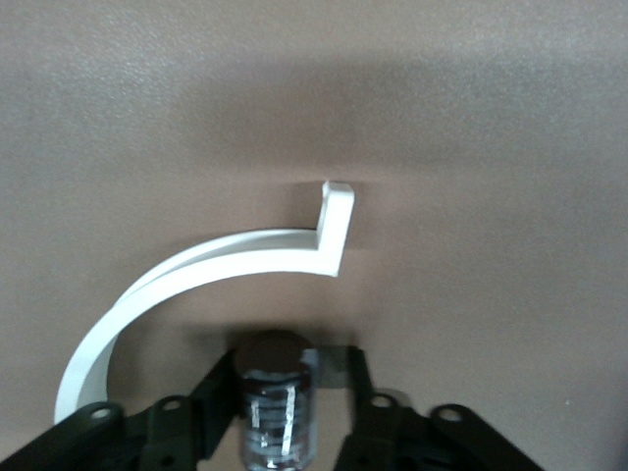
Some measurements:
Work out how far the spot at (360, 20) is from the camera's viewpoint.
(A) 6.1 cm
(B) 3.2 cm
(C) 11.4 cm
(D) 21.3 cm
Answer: C
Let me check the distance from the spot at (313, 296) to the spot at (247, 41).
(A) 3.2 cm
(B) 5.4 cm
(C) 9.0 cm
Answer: C
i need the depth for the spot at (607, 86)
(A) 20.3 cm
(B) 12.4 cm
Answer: B
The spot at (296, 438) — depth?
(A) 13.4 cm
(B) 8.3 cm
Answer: A
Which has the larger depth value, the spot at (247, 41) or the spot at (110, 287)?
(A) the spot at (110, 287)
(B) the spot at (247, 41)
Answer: A
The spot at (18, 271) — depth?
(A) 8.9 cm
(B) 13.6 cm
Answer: B
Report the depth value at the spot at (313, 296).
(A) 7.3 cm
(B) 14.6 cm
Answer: B
